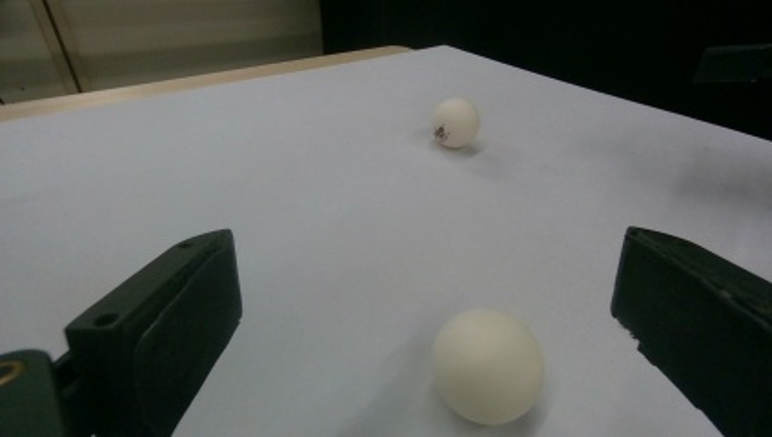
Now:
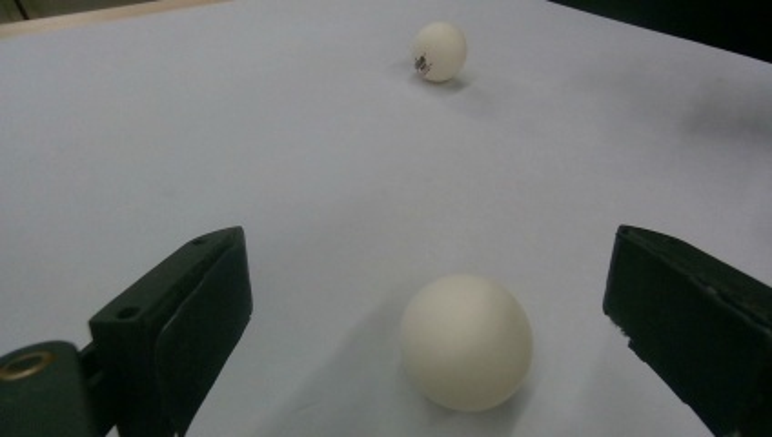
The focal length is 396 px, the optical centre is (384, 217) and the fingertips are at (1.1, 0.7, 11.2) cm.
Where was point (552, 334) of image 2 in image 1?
[564, 366]
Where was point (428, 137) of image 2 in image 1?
[447, 195]
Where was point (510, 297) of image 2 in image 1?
[524, 326]
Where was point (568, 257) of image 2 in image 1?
[578, 298]
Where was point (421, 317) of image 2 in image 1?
[446, 341]
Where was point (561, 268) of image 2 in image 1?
[571, 308]
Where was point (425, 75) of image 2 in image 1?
[443, 142]
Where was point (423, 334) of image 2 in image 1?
[451, 354]
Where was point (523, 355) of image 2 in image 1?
[536, 377]
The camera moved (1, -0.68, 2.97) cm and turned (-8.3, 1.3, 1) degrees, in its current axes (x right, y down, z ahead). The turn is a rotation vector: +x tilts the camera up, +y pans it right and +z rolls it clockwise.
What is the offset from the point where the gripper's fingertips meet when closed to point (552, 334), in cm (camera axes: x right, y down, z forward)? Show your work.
Same point in image 1: (564, 366)
Lens distortion: small
With the camera's turn undone = (564, 366) rotated by (8.3, -1.3, -1) degrees = (548, 300)
Shift in y = 300 - 334 = -34 px
Pixels from centre = 300 - 217 = 83 px
Depth = (focal length * move down - pixels from centre * move ahead) / shift = (396 * (-0.68) - 83 * 2.97) / (-34) = (-269.28 - 246.51) / (-34) = -515.79 / (-34) = 15.2 cm
Right of the camera = (x - centre x) * depth / focal length = (552 - 384) * 15.2 / 396 = 6.4 cm
Down from the camera = (y - centre y) * depth / focal length = (334 - 217) * 15.2 / 396 = 4.5 cm
Offset = (right, down, depth) - fingertips = (6.4, 4.5, 15.2) - (1.1, 0.7, 11.2) = (5.3, 3.8, 4.0) cm
Between the fingers? no
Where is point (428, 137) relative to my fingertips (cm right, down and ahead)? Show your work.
Same point in image 1: (447, 195)
Lens distortion: small
With the camera's turn undone = (447, 195) rotated by (8.3, -1.3, -1) degrees = (438, 136)
Shift in x = 438 - 428 = 10 px
Pixels from centre = 438 - 384 = 54 px
Depth = (focal length * move right - pixels from centre * move ahead) / shift = (396 * 1 - 54 * 2.97) / 10 = (396 - 160.38) / 10 = 235.62 / 10 = 23.6 cm
Right of the camera = (x - centre x) * depth / focal length = (428 - 384) * 23.6 / 396 = 2.6 cm
Down from the camera = (y - centre y) * depth / focal length = (137 - 217) * 23.6 / 396 = -4.8 cm
Offset = (right, down, depth) - fingertips = (2.6, -4.8, 23.6) - (1.1, 0.7, 11.2) = (1.5, -5.5, 12.4) cm
Between the fingers? no
